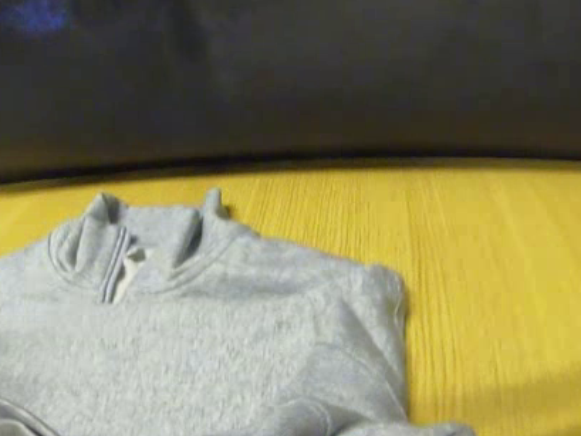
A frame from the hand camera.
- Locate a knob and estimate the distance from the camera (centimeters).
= Knob not found.
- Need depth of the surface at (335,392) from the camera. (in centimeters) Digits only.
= 18.9
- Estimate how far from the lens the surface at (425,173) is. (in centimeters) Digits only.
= 40.9
